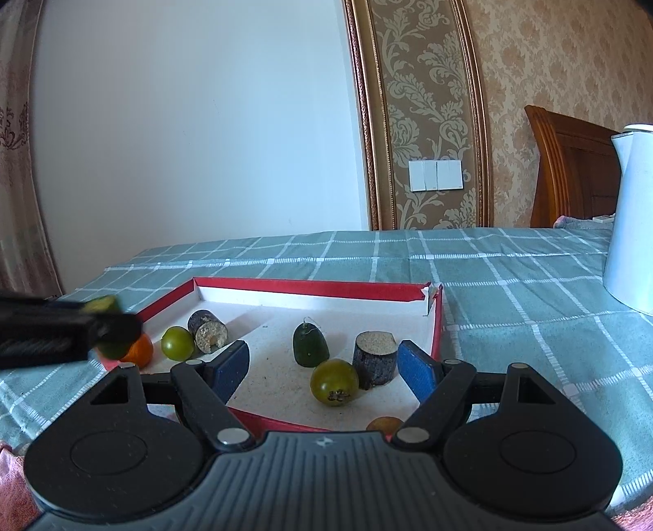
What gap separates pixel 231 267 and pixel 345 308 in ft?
0.910

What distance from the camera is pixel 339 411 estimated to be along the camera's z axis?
0.201m

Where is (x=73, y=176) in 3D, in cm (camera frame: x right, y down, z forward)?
(-91.3, -33.1, 79.3)

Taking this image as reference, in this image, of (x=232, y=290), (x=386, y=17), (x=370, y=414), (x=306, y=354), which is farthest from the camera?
(x=386, y=17)

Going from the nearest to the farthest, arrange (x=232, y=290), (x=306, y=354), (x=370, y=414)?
(x=370, y=414) → (x=306, y=354) → (x=232, y=290)

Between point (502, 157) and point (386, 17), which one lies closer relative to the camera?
point (386, 17)

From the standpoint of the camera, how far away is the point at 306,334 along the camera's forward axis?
0.247 meters

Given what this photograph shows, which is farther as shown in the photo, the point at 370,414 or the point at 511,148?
the point at 511,148

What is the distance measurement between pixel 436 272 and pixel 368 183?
464 millimetres

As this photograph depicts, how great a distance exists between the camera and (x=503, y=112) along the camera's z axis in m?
0.821

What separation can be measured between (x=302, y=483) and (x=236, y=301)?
13.98 inches

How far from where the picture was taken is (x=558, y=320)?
25.5cm

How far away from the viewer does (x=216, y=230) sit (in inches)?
36.07

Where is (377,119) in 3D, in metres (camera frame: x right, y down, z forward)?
(0.137, -0.394, 0.757)

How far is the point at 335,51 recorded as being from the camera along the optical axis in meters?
0.763

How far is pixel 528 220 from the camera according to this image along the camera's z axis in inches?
37.24

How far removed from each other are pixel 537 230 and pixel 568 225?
1.202ft

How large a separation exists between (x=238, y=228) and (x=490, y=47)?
42.13 inches

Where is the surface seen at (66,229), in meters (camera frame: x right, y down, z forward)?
(-0.986, -0.144, 0.844)

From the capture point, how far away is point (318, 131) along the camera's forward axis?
0.843 m

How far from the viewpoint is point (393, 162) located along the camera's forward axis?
2.637 ft

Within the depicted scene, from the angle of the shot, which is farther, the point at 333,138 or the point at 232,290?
the point at 333,138

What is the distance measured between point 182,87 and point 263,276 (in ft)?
2.391
